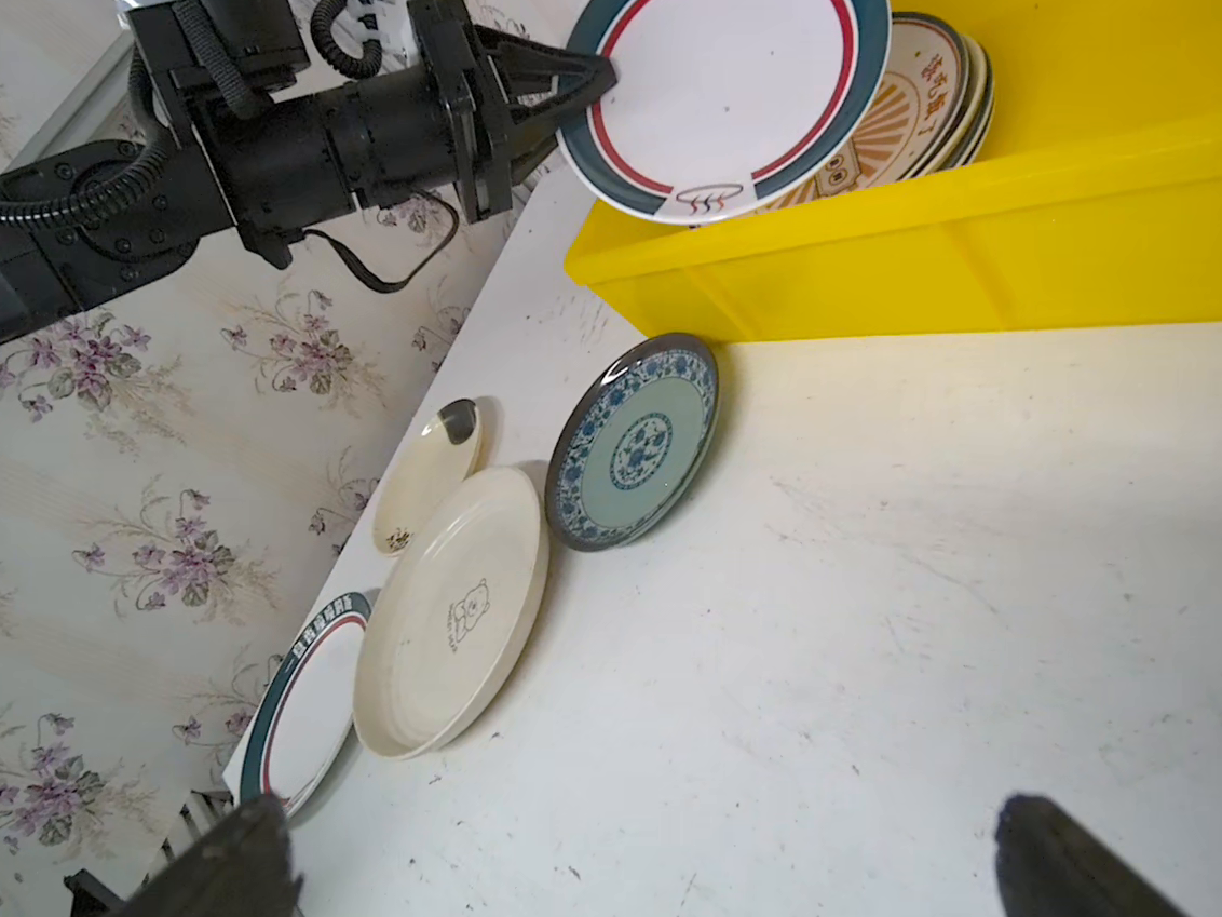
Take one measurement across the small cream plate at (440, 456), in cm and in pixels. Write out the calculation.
Real size ≈ 14.7 cm
Edge pixels: (372, 531), (478, 413)
Apparent size = sqrt((478 - 372)^2 + (531 - 413)^2) = 159 px
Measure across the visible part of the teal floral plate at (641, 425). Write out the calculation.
Real size ≈ 14.7 cm
Edge pixels: (578, 549), (689, 335)
Apparent size = sqrt((689 - 578)^2 + (549 - 335)^2) = 241 px
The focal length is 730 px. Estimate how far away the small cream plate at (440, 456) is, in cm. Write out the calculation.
Depth = focal length * real size / apparent size = 730 * 14.7 / 159 = 67.5 cm
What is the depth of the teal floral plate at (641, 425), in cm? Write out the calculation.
Depth = focal length * real size / apparent size = 730 * 14.7 / 241 = 44.5 cm
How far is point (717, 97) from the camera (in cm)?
39.2
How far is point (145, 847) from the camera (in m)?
0.686
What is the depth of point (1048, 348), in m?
0.312
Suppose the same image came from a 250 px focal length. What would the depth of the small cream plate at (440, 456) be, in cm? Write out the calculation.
Depth = focal length * real size / apparent size = 250 * 14.7 / 159 = 23.1 cm
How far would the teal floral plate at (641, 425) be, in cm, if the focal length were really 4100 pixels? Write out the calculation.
Depth = focal length * real size / apparent size = 4100 * 14.7 / 241 = 250.1 cm
